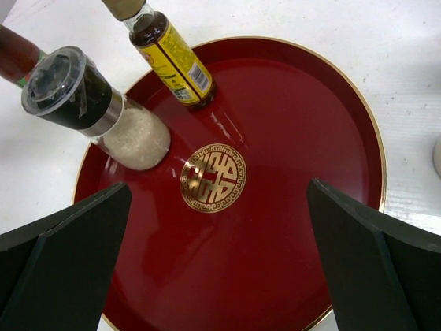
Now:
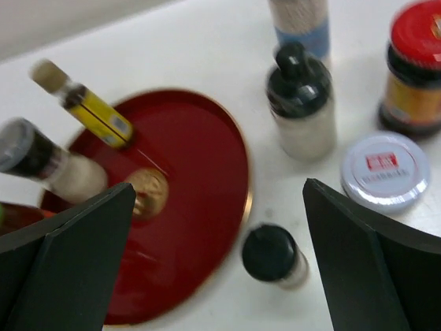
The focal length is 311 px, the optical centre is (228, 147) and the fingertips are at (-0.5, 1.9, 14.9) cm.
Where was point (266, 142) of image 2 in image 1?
[406, 151]
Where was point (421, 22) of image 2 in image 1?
out of view
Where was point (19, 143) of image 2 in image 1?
[64, 81]
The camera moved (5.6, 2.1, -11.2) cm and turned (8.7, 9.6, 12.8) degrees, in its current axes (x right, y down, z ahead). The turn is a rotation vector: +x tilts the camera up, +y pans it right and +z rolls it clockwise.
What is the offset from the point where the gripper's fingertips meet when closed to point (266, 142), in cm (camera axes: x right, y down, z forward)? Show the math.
Same point in image 1: (406, 151)
Lens distortion: small
With the camera's turn undone = (406, 151) rotated by (-8.7, -9.6, -12.8) degrees = (345, 165)
Disparity in x = 345 − 266 = 79 px
Pixels from centre = 345 − 228 = 117 px
Depth = (focal length × move right − pixels from centre × move ahead) ÷ disparity = (311 × 5.6 − 117 × (-11.2)) ÷ 79 = (1741.6 − (-1310.4)) ÷ 79 = 3052 ÷ 79 = 38.6 cm
Right of the camera = (x − centre x) × depth ÷ focal length = (266 − 228) × 38.6 ÷ 311 = 4.7 cm
Down from the camera = (y − centre y) × depth ÷ focal length = (142 − 147) × 38.6 ÷ 311 = -0.6 cm
Offset = (right, down, depth) − fingertips = (4.7, -0.6, 38.6) − (-0.5, 1.9, 14.9) = (5.2, -2.5, 23.7) cm
Is that point where the fingertips would close? no
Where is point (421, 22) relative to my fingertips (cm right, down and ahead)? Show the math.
Same point in image 1: out of view, so can't triangulate
Depth by eye ≈ 22.9 cm
Right of the camera ≈ 14.5 cm
Down from the camera ≈ -9.4 cm
Offset = (right, down, depth) − fingertips = (14.5, -9.4, 22.9) − (-0.5, 1.9, 14.9) = (15.0, -11.3, 8.0) cm
Is that point where the fingertips would close? no
